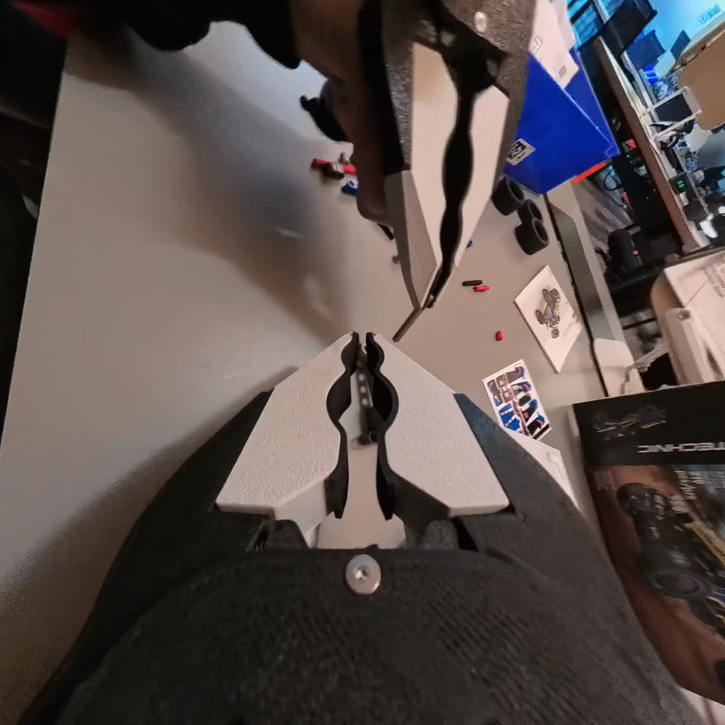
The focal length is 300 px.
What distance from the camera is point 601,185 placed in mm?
3741

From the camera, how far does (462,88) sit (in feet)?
0.471

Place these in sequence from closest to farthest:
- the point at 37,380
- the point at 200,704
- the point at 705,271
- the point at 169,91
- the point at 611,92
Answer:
1. the point at 200,704
2. the point at 37,380
3. the point at 169,91
4. the point at 705,271
5. the point at 611,92

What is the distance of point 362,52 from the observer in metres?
0.114

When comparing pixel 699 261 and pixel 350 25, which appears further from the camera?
pixel 699 261

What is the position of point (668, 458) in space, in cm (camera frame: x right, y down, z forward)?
(28.5, 9.0, 28.4)

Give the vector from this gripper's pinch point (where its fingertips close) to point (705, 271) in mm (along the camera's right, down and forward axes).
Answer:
(401, -92, 203)

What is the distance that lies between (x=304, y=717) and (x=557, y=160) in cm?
58.7

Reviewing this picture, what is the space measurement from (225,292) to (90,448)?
0.092m

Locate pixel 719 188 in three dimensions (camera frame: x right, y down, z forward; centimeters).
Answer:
(471.7, -229.0, 401.5)

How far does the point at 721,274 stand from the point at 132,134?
1.859 ft

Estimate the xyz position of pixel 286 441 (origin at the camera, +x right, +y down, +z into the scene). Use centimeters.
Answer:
(-1.9, 2.0, 7.8)

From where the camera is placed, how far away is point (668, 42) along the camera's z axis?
152.33 inches

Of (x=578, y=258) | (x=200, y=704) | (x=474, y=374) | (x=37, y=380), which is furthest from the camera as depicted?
(x=578, y=258)

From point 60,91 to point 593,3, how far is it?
5.426 m

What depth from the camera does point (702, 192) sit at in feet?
4.520

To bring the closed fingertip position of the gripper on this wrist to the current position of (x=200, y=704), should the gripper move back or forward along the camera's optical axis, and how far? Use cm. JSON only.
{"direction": "back", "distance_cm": 11.5}

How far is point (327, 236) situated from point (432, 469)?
0.194 meters

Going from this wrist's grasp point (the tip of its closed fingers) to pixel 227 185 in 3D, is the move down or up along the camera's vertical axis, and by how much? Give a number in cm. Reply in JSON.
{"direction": "up", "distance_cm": 9.4}

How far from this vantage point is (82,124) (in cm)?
14.9

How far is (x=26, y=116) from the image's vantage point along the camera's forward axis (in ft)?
0.548

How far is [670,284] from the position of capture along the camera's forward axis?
364mm

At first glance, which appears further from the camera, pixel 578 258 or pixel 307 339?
pixel 578 258

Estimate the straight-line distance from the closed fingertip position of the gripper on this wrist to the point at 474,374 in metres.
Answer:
0.160

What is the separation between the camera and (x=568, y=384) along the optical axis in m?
0.376

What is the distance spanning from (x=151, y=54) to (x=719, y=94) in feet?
6.958

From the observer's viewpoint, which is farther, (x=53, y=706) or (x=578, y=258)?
(x=578, y=258)
